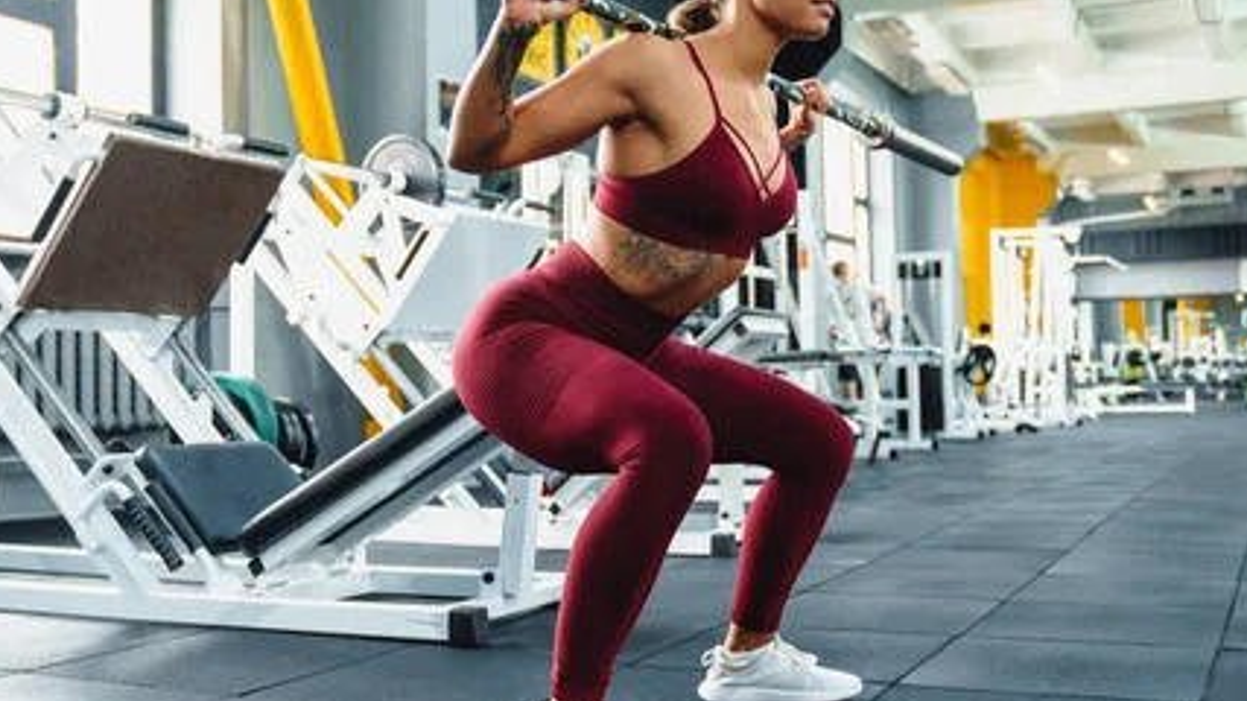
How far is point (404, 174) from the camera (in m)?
4.430
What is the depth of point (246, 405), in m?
4.133
